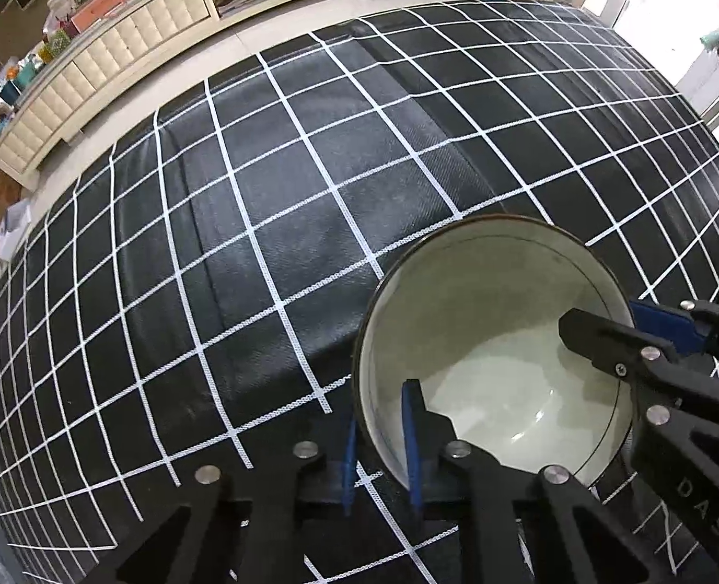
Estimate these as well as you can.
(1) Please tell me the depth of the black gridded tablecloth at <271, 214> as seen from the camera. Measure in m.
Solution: 0.170 m
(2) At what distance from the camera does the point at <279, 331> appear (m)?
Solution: 0.153 m
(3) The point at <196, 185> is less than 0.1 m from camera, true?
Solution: no
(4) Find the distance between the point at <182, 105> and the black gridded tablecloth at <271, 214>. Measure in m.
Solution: 0.160 m
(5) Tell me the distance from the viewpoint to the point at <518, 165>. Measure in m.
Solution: 0.168 m
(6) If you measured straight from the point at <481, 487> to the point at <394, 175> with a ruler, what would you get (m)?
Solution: 0.157 m
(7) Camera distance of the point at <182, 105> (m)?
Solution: 0.207 m
